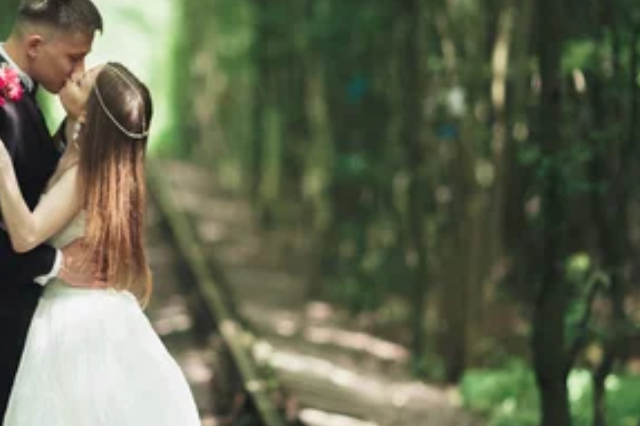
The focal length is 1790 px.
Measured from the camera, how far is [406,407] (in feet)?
42.3

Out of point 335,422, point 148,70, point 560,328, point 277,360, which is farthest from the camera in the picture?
point 148,70

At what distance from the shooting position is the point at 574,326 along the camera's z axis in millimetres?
10452

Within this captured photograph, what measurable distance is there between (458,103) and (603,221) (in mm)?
3512

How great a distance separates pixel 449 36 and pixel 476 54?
37cm

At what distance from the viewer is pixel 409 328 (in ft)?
56.2

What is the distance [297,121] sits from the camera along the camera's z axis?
2342 centimetres

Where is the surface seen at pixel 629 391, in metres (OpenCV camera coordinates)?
(2.13, 1.23, 12.53)

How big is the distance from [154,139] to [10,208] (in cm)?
5283

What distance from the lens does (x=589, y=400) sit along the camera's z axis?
477 inches

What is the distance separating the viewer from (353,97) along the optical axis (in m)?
18.0

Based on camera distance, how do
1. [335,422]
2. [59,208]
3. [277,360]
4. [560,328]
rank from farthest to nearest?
[277,360] → [335,422] → [560,328] → [59,208]

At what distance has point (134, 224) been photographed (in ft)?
19.4

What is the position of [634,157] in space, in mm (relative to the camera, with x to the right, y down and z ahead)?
(1654, -295, 9536)

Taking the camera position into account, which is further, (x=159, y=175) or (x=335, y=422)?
(x=159, y=175)

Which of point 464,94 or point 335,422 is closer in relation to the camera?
point 335,422

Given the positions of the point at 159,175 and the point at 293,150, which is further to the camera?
the point at 159,175

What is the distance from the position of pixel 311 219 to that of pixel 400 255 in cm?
512

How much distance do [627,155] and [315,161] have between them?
13293 millimetres

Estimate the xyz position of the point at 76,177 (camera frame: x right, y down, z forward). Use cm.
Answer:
(-79, -12, 578)

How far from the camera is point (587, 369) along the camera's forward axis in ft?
43.9

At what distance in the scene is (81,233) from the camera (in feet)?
19.3

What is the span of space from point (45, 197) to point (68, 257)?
0.86 ft
